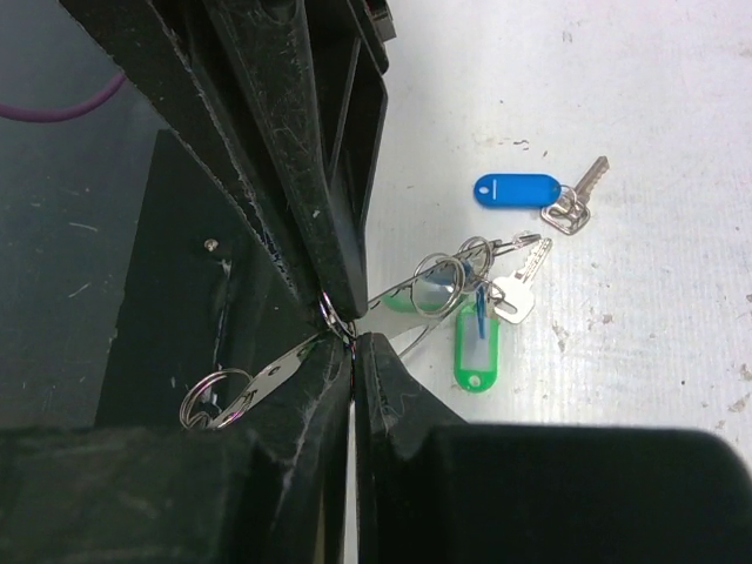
Assuming grippers parked at each side edge of the image and the closer one picks things up, will the left gripper pick up the blue key at (502, 190)?

No

For a narrow frame that holds only half the photo, right or left, which half should go in so the blue key at (502, 190) is excluded?

Left

